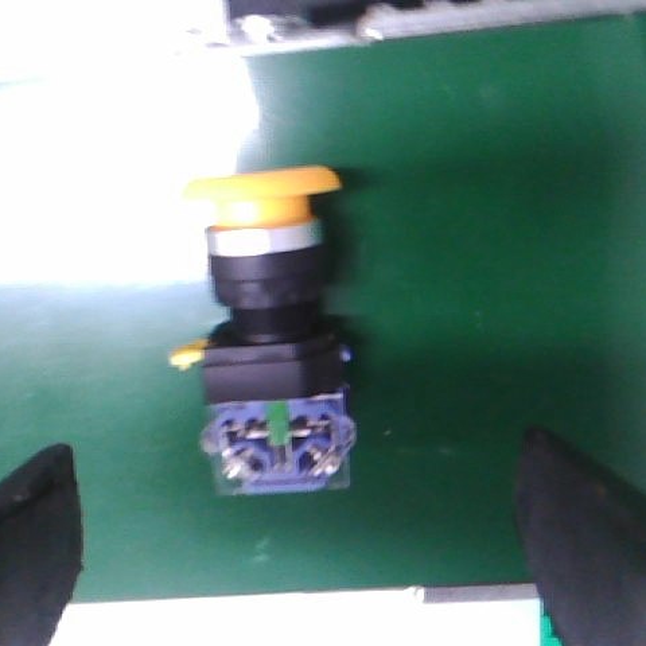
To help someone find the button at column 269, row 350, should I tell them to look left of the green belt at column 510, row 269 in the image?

yes

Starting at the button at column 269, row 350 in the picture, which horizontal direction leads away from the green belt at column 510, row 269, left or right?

left

